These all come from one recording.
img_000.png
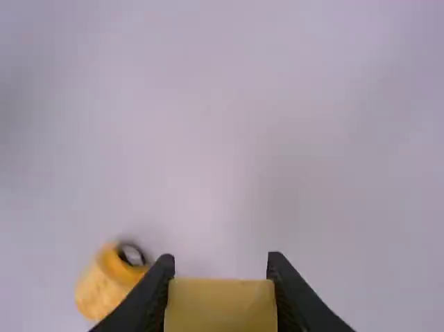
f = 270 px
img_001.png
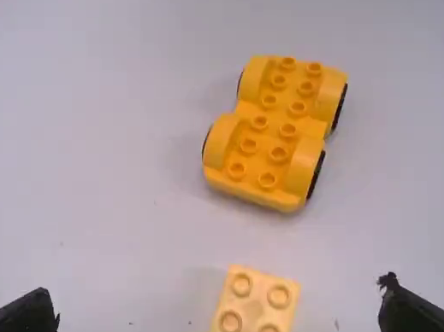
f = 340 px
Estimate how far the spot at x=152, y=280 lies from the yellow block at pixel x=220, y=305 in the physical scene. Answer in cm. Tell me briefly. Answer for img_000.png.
I get 2.0 centimeters.
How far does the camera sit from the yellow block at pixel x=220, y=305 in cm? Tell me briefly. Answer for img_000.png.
7.5 centimeters, roughly.
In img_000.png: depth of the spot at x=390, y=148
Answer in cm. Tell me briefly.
Depth: 22.0 centimeters.
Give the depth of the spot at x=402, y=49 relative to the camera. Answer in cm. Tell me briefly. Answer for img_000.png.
About 22.2 centimeters.
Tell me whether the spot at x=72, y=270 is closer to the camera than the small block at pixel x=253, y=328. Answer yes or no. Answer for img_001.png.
No.
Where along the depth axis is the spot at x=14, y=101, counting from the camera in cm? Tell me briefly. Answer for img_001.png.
Its depth is about 24.3 centimeters.
